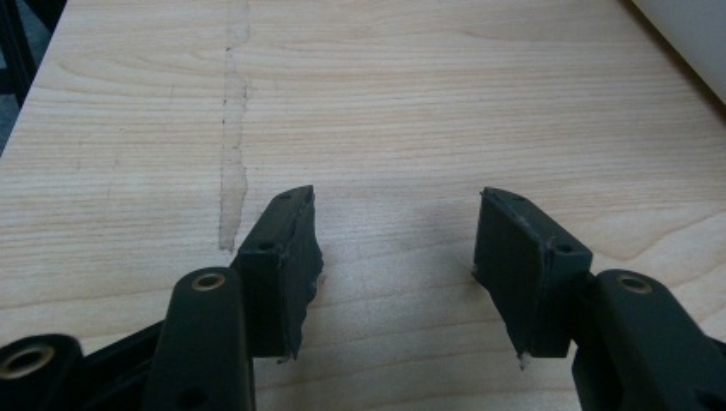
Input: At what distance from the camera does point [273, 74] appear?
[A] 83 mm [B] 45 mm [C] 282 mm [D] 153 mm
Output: [D] 153 mm
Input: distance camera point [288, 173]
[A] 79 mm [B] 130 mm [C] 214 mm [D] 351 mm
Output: [B] 130 mm
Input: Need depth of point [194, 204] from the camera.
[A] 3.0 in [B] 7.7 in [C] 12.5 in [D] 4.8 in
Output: [D] 4.8 in
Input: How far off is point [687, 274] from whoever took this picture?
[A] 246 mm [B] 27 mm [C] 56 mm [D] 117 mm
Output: [D] 117 mm
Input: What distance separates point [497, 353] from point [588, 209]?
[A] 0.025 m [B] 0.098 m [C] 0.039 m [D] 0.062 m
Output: [D] 0.062 m
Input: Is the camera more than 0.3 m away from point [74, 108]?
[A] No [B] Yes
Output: [A] No
